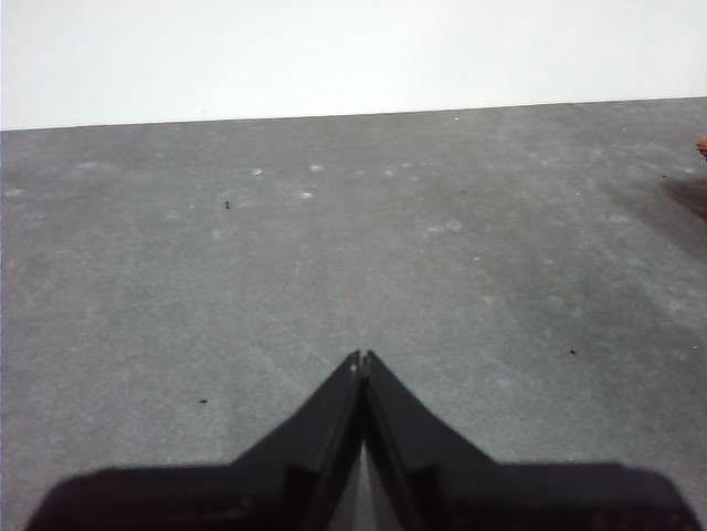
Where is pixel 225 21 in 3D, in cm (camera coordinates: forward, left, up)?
(64.1, 17.3, 31.1)

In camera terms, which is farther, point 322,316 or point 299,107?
point 299,107

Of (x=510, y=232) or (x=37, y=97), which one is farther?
(x=37, y=97)

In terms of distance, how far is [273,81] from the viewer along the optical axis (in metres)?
0.692

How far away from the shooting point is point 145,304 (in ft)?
1.139

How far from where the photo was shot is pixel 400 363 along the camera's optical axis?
0.299m

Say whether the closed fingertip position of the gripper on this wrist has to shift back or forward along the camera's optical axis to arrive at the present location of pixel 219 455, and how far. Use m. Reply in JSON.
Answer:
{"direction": "forward", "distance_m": 0.113}

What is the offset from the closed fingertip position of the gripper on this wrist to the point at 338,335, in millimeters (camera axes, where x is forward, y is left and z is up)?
(188, 15, -17)

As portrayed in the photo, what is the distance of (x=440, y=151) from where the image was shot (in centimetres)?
60.5

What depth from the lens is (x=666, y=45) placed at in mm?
762

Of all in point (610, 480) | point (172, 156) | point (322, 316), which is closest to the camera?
point (610, 480)

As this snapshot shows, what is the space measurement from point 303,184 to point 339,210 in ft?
0.244

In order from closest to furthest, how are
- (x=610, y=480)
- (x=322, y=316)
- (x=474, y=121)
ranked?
(x=610, y=480) → (x=322, y=316) → (x=474, y=121)

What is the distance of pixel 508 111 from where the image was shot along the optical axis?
2.456 ft

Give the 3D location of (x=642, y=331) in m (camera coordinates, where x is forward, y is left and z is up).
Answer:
(0.327, -0.182, -0.042)

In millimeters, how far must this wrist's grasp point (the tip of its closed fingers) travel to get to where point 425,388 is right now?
159

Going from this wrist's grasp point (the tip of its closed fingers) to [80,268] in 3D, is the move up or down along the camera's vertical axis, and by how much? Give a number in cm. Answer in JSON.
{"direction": "up", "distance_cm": 2.6}

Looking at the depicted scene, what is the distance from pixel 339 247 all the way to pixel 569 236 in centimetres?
19.8

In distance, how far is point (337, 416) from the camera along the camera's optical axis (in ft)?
0.310

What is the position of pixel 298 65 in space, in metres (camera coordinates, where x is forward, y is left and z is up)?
(0.686, 0.086, 0.274)

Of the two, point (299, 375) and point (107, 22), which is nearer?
point (299, 375)

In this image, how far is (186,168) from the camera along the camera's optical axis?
553 millimetres

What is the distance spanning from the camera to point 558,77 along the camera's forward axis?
0.762 meters

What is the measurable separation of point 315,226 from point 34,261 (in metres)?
0.222

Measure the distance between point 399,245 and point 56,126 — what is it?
21.05 inches

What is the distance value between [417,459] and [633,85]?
2.899 ft

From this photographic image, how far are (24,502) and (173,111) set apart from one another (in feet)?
1.883
